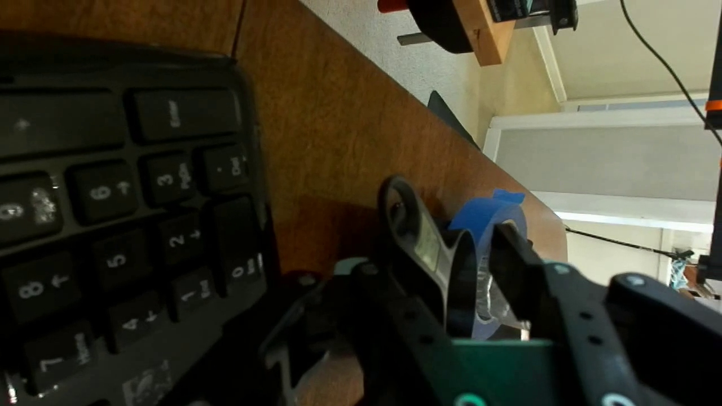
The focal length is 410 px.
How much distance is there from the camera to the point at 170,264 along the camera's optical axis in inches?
5.03

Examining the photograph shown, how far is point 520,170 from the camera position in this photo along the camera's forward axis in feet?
7.422

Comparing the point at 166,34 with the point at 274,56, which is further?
the point at 274,56

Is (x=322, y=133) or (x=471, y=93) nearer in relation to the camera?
(x=322, y=133)

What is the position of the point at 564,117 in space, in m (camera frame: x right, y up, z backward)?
(1.093, 0.482, -2.275)

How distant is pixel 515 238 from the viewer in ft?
0.493

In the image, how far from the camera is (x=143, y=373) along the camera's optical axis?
12.4 cm

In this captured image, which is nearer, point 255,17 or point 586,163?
point 255,17

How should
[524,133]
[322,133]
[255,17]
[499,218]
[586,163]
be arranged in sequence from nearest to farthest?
[255,17] → [322,133] → [499,218] → [586,163] → [524,133]

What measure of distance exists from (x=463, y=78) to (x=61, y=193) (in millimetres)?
2117

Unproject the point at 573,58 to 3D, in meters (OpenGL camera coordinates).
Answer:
(1.523, 1.069, -3.033)

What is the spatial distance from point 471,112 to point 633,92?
6.113 feet

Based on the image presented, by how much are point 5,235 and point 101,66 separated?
0.158 ft

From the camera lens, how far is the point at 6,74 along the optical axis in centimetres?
9.3

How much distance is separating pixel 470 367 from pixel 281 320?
0.147 feet

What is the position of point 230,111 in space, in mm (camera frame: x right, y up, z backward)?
(-47, 32, -143)

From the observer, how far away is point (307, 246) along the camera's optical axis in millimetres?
204

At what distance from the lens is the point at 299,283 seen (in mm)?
115

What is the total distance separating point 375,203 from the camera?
9.74 inches

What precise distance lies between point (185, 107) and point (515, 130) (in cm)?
246.4

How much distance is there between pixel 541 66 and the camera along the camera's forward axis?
3.108 m

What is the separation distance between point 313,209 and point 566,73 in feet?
11.620

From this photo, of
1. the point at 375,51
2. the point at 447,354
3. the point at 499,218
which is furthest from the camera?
the point at 375,51
